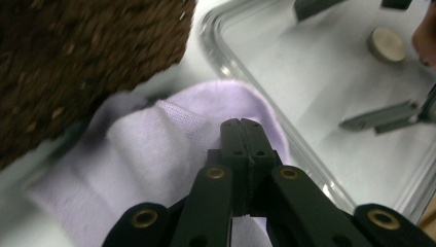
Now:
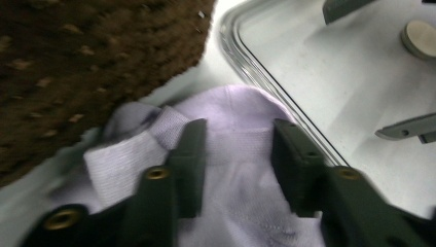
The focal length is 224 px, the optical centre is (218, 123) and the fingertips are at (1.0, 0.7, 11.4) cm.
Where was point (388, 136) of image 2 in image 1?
[349, 128]
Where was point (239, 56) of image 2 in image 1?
[219, 54]
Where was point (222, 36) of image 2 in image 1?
[204, 35]
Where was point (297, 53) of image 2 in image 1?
[275, 53]
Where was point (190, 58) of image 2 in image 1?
[171, 56]
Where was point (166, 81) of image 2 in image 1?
[148, 78]
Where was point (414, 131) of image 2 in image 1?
[370, 122]
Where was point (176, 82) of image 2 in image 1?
[157, 78]
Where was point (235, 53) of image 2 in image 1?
[216, 51]
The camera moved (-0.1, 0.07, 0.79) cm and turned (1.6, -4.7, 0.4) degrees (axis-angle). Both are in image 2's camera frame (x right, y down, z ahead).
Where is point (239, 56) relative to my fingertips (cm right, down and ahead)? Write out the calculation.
In image 1: (219, 54)
Lens distortion: small
Without the rotation = (219, 54) rotated by (-1.6, 4.7, -0.4) degrees = (237, 60)
Shift in y = 60 - 56 = 4 px, too small to triangulate
Depth: about 14.6 cm
Right of the camera = (x - centre x) * depth / focal length = (239 - 218) * 14.6 / 224 = 1.4 cm
Down from the camera = (y - centre y) * depth / focal length = (56 - 123) * 14.6 / 224 = -4.4 cm
From the fingertips = (right, down, depth) - fingertips = (1.4, -4.4, 14.6) - (1.0, 0.7, 11.4) = (0.4, -5.1, 3.2) cm
Is that point where the fingertips would close? no
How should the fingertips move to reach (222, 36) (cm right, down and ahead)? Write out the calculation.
In image 1: (204, 35)
Lens distortion: small
Without the rotation = (204, 35) rotated by (-1.6, 4.7, -0.4) degrees = (222, 42)
Shift in y = 42 - 36 = 6 px, too small to triangulate
Depth: about 14.8 cm
Right of the camera = (x - centre x) * depth / focal length = (222 - 218) * 14.8 / 224 = 0.3 cm
Down from the camera = (y - centre y) * depth / focal length = (36 - 123) * 14.8 / 224 = -5.7 cm
From the fingertips = (right, down, depth) - fingertips = (0.3, -5.7, 14.8) - (1.0, 0.7, 11.4) = (-0.7, -6.4, 3.4) cm
Is that point where the fingertips would close? no
